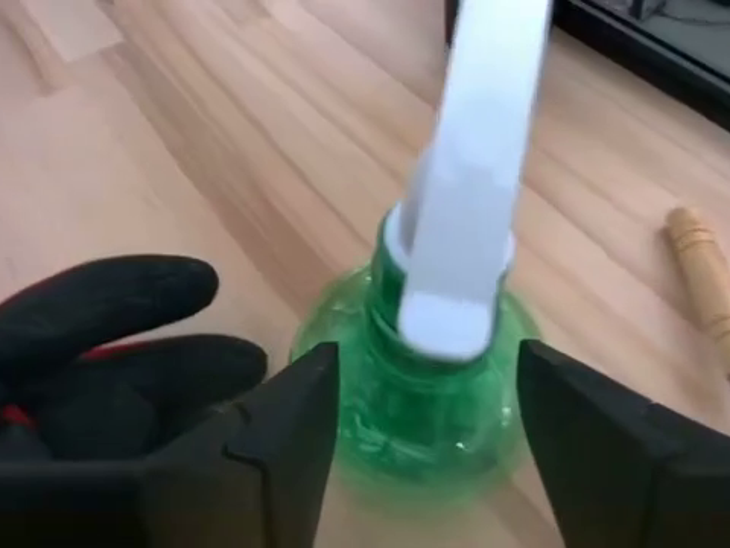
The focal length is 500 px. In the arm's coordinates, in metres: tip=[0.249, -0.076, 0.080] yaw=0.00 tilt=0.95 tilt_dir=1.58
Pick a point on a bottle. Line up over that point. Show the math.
Bottle: pixel (428, 324)
Going straight down, the gripper lands at: (432, 361)
Offset right in the picture ≈ -0.004 m
Offset up in the picture ≈ -0.011 m (measured in the arm's xy plane; from this camera angle, the point appears above the landing spot)
Picture right, in the arm's axes = (cos(yaw), sin(yaw)) = (cos(0.00), sin(0.00)) = (1.000, 0.000)
Picture up, in the arm's axes = (-sin(yaw), cos(yaw)) = (0.000, 1.000)
Move = offset right · picture right + offset up · picture up = -0.004 · (1.000, 0.000) + (-0.011) · (0.000, 1.000) = (-0.004, -0.011) m
New position = tip + move = (0.249, -0.076) + (-0.004, -0.011) = (0.245, -0.087) m
Length of the move = √((-0.004)² + (-0.011)²) = 0.012 m
Lined up before moving (within 0.02 m)? 0.012 < 0.02, so yes
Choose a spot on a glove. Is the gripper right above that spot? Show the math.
Glove: pixel (22, 393)
Going straight down, the gripper lands at: (432, 361)
Offset right in the picture ≈ -0.131 m
Offset up in the picture ≈ 0.012 m (measured in the arm's xy plane; from this camera angle, the point appears below the landing spot)
Picture right, in the arm's axes = (cos(yaw), sin(yaw)) = (cos(0.00), sin(0.00)) = (1.000, 0.000)
Picture up, in the arm's axes = (-sin(yaw), cos(yaw)) = (0.000, 1.000)
Move = offset right · picture right + offset up · picture up = -0.131 · (1.000, 0.000) + 0.012 · (0.000, 1.000) = (-0.131, 0.012) m
New position = tip + move = (0.249, -0.076) + (-0.131, 0.012) = (0.118, -0.064) m
Length of the move = √((-0.131)² + 0.012²) = 0.132 m
Lined up (within 0.02 m)? 0.132 ≥ 0.02, so no
